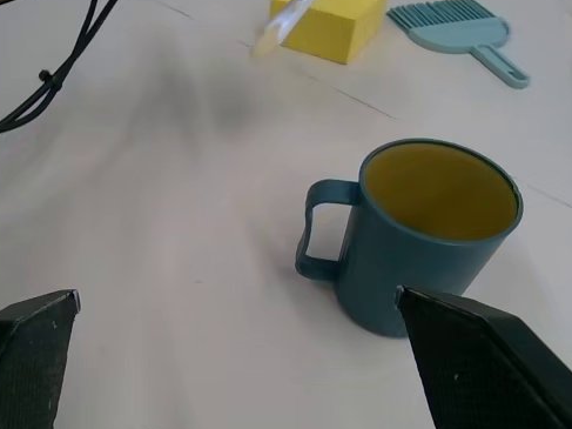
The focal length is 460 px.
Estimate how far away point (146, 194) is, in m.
0.365
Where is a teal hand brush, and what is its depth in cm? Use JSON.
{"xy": [446, 26], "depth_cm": 53.3}
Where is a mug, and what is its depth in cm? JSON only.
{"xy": [459, 194], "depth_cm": 26.2}
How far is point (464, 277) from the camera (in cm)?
23.9
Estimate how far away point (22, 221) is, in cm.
34.9
